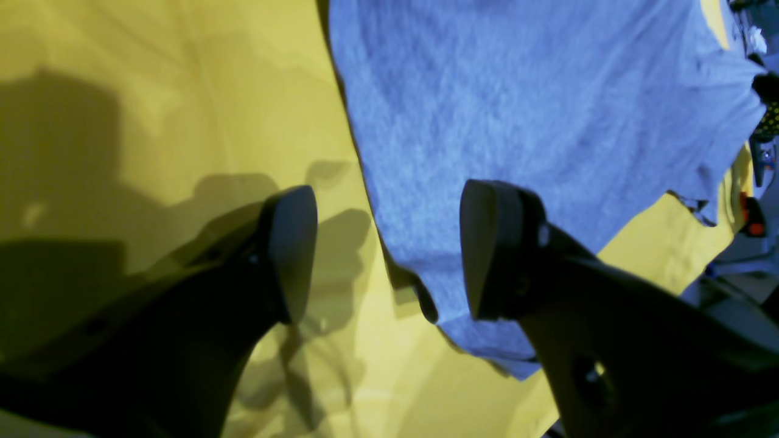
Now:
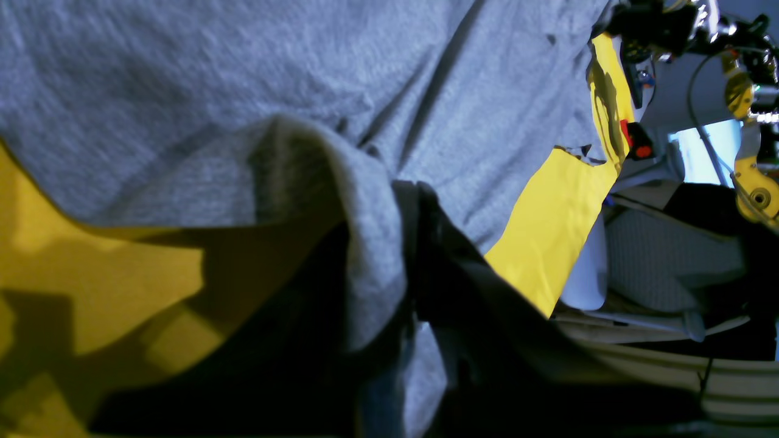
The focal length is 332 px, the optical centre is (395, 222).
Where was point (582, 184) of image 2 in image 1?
[689, 238]
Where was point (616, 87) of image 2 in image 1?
[743, 155]
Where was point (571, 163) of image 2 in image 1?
[681, 214]
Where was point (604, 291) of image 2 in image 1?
hidden
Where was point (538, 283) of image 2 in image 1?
hidden
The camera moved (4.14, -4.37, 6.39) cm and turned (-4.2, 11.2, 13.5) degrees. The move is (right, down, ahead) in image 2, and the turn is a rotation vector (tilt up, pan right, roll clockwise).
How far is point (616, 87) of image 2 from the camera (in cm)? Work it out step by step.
Same point in image 1: (743, 155)
Lens distortion: too large to triangulate
Estimated depth: about 59.4 cm
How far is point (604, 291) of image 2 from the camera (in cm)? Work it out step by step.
Same point in image 1: hidden, so can't triangulate
Estimated depth: about 129.8 cm
